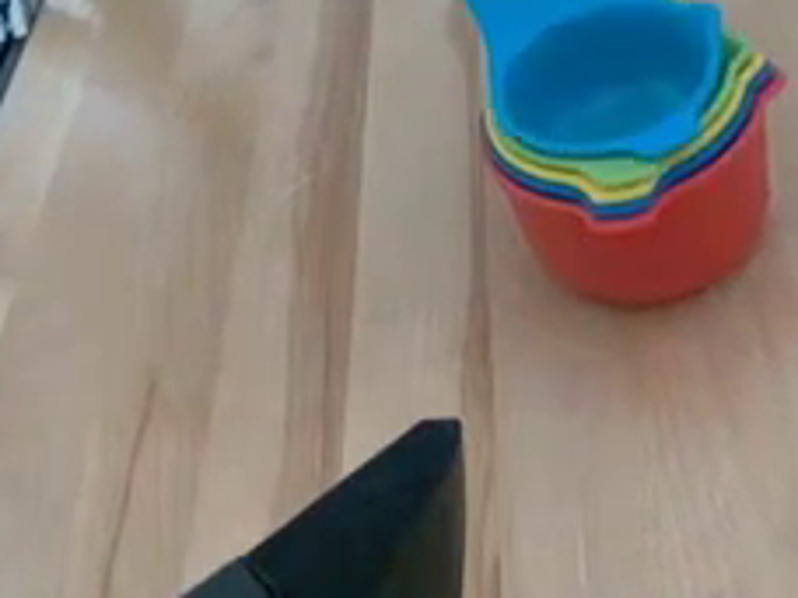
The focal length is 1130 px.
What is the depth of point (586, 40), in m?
0.342
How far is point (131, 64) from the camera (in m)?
0.518
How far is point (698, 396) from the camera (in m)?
0.320
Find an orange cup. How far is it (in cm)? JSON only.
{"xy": [642, 260], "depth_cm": 31.6}
